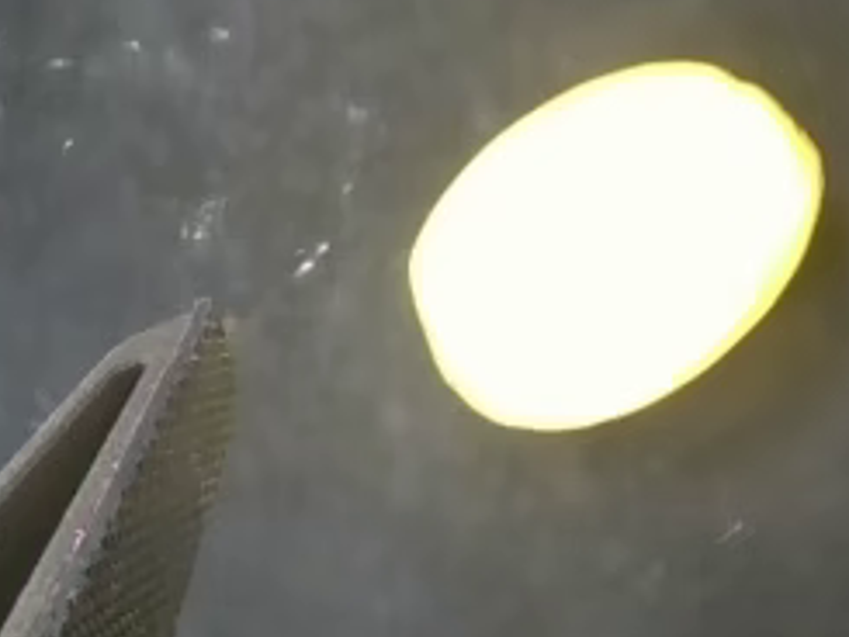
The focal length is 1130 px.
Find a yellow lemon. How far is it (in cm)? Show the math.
Location: (611, 244)
Endpoints: (460, 394), (762, 93)
Apparent span = √((762 - 460)² + (394 - 93)²) = 426 px
Real span ≈ 8.0 cm
Depth = focal length · real span / apparent span = 1130 · 8.0 / 426 = 21.2 cm
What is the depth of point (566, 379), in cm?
21.5
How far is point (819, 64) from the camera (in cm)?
23.4
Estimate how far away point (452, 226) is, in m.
0.218
